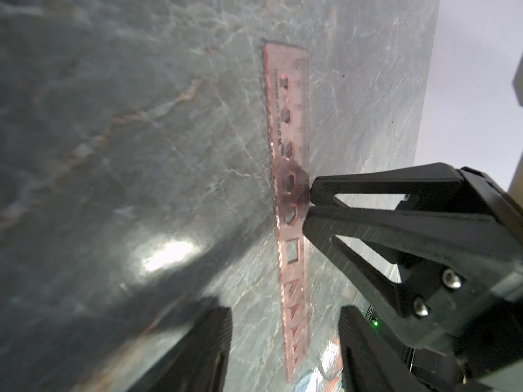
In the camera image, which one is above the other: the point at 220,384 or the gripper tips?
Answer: the gripper tips
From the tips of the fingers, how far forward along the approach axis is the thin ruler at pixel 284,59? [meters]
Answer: 0.050 meters
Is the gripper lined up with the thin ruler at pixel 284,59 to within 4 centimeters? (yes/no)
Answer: no
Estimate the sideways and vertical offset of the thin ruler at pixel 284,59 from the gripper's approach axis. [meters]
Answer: 0.001 meters to the right and 0.094 meters up
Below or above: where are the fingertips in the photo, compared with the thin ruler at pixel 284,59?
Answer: below
